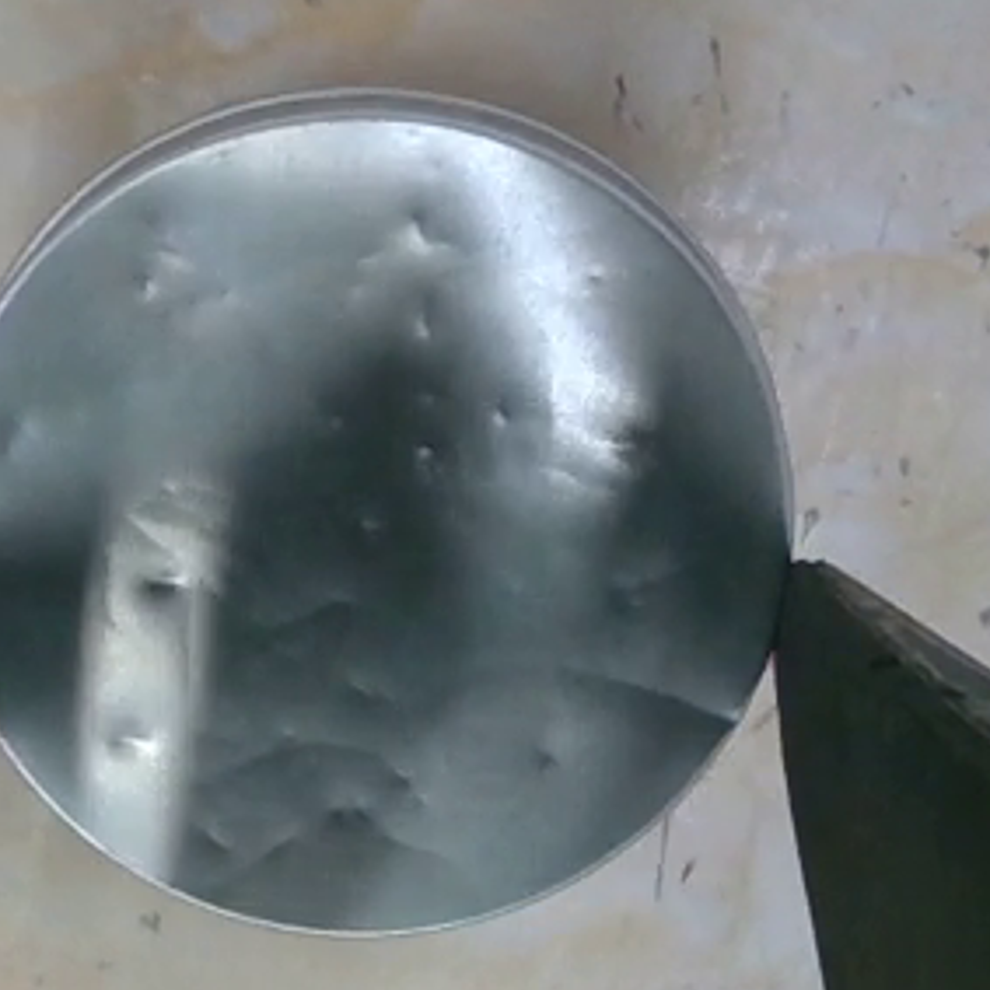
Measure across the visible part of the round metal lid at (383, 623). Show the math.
Physical size ≈ 7.9 cm
Endpoints: (286, 99), (440, 924)
Size in the image = √((440 - 286)² + (924 - 99)²) = 839 px
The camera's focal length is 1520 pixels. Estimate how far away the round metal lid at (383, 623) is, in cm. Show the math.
Depth = focal length × physical size / size in the image = 1520 × 7.9 / 839 = 14.3 cm
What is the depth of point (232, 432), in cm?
13.7
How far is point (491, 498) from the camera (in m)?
0.139
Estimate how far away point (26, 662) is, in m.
0.141
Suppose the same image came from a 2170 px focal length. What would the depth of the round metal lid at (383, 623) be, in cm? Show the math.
Depth = focal length × physical size / size in the image = 2170 × 7.9 / 839 = 20.4 cm
